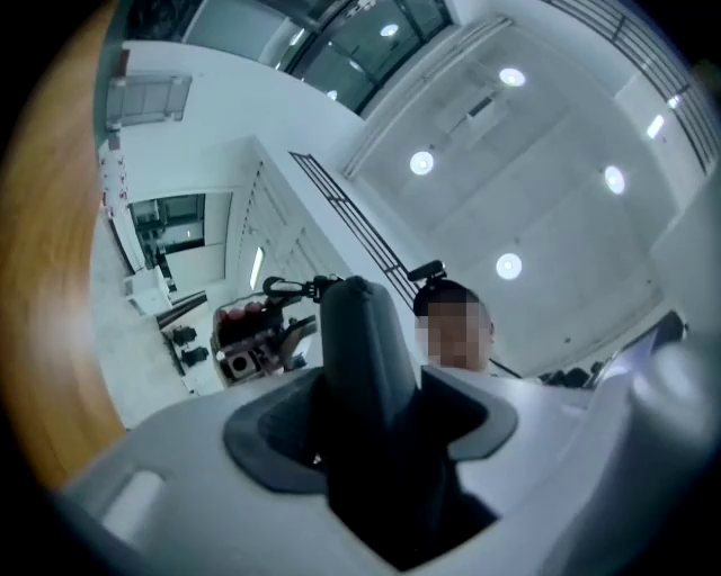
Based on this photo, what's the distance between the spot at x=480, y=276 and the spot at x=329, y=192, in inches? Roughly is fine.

Approximately 139 inches.

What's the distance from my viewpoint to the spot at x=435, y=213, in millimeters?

Approximately 3513 millimeters.

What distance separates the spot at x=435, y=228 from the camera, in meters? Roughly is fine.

Approximately 3.63 meters.

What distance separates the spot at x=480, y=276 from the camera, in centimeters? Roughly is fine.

Approximately 341 centimeters.

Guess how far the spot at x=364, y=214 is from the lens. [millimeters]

Approximately 3121 millimeters.

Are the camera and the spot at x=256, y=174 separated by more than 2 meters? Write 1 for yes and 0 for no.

1

